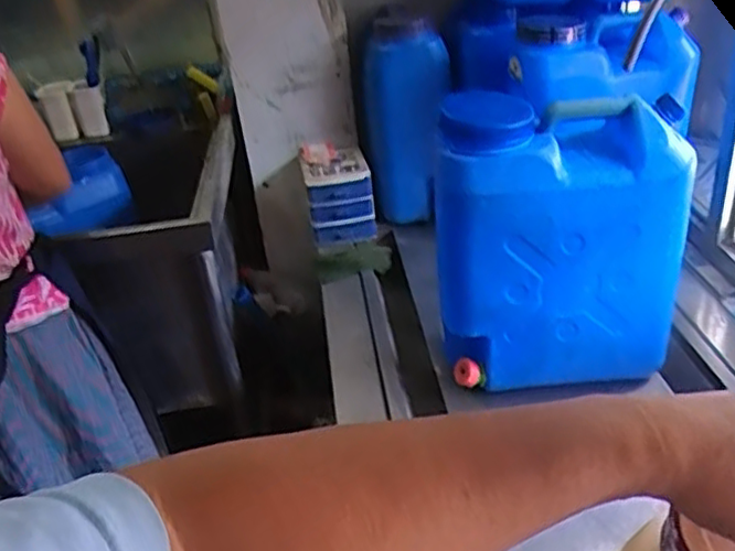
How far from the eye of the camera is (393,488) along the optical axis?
0.971 feet

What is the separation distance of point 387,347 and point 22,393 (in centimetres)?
56.3

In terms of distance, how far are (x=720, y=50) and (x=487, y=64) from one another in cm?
77.4

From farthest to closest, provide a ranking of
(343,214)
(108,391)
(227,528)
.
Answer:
(343,214) → (108,391) → (227,528)

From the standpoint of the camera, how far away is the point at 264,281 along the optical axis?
1826 mm

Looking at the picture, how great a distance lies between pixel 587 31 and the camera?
4.455ft

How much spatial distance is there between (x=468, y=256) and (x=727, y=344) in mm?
698

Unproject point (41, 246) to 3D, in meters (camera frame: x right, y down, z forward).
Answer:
(-0.489, -0.044, 1.073)

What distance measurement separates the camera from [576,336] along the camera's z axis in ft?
3.461

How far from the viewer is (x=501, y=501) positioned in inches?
11.92

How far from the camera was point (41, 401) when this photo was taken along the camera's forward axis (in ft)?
3.482

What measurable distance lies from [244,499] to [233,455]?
0.024m

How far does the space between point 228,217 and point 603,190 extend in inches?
36.66

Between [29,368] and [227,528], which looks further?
[29,368]

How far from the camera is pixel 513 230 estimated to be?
3.032 ft

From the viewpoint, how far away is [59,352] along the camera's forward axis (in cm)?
107.3

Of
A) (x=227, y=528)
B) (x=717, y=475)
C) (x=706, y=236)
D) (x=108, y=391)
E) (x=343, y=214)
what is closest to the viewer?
(x=227, y=528)

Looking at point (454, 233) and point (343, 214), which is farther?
point (343, 214)

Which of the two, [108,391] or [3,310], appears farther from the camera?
[108,391]

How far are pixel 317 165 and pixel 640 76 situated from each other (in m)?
0.702

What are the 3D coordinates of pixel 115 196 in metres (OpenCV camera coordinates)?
(-0.556, -0.174, 1.578)

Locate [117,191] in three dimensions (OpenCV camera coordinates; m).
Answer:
(-0.554, -0.187, 1.587)

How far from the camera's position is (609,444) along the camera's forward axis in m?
0.312
